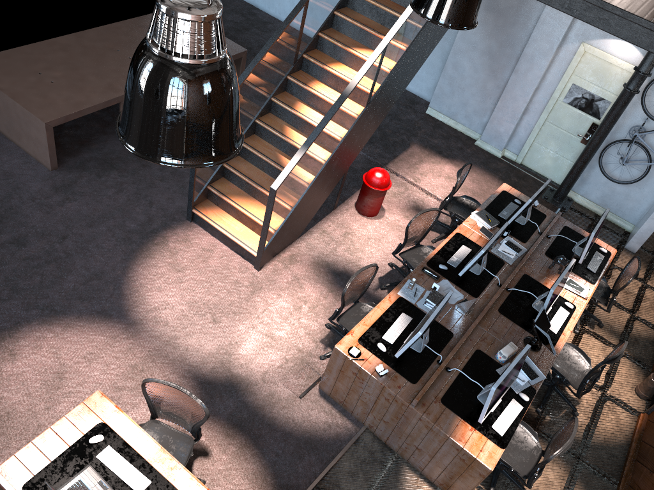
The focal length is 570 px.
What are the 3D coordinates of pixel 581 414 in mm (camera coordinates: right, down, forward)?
(2879, 1918, 6407)

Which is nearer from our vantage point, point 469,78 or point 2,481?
point 2,481

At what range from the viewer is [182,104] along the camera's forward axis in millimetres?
1766

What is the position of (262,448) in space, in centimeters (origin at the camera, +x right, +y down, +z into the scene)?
(-60, 189, 526)

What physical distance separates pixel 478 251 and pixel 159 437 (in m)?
4.16

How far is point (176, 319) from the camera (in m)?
6.06

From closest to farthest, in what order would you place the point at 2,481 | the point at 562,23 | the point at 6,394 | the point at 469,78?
the point at 2,481 → the point at 6,394 → the point at 562,23 → the point at 469,78

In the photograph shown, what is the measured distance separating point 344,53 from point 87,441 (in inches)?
207

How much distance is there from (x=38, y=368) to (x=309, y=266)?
3.17m

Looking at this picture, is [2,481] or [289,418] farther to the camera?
[289,418]

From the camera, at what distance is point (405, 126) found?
10.1m

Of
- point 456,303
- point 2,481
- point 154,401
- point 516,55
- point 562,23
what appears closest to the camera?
point 2,481

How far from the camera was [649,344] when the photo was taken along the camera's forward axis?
7.48 meters

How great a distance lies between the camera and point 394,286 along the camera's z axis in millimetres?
7149

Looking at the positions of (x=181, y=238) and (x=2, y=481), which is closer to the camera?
(x=2, y=481)

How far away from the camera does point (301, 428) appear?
5.49m

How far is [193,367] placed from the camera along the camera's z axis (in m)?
5.70

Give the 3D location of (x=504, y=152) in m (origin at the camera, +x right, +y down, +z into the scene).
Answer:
(3.15, -1.64, 10.07)

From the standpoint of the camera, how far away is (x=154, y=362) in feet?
18.5

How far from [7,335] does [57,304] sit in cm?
55

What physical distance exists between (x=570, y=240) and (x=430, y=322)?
3330mm

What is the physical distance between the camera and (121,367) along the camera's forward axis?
18.1ft

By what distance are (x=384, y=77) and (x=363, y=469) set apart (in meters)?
4.37
